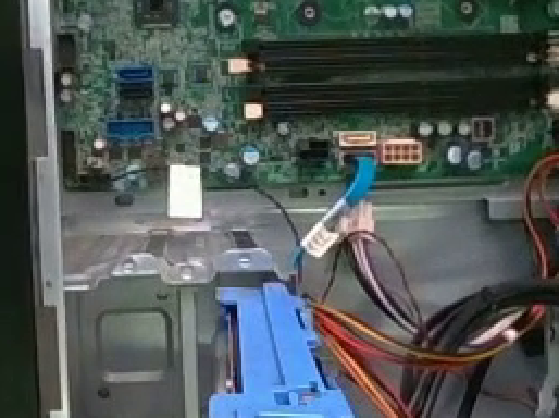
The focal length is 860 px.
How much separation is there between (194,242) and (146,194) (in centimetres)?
8.9

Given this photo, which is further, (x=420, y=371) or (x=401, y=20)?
(x=401, y=20)

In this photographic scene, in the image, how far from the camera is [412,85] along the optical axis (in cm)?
41.2

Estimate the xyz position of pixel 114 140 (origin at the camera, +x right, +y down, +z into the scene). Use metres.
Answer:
(-0.078, -0.032, 0.402)

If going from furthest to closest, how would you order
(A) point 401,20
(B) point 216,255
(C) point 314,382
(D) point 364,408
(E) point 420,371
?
(D) point 364,408, (A) point 401,20, (E) point 420,371, (B) point 216,255, (C) point 314,382

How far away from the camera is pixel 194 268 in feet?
0.894

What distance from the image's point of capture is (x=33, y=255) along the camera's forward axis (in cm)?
25.0

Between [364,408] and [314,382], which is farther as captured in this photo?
[364,408]

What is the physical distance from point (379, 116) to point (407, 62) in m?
0.029

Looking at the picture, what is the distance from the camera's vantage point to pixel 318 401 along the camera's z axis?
0.154m

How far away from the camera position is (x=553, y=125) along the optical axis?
42.2 centimetres

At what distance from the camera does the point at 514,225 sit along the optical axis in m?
0.439

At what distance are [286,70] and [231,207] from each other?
2.78 inches

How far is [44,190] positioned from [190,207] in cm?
10.8

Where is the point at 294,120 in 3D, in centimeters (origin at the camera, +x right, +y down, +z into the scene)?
(0.7, -4.2, 41.0)

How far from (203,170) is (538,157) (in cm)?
16.0

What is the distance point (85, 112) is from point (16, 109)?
159 millimetres

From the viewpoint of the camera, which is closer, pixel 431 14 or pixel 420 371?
pixel 420 371

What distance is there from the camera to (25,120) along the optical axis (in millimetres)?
246

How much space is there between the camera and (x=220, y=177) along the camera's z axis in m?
0.411

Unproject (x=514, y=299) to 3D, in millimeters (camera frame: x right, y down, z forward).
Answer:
(101, 39, 381)

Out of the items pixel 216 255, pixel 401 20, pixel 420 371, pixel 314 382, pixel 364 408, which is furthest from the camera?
pixel 364 408

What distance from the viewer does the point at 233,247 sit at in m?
0.316
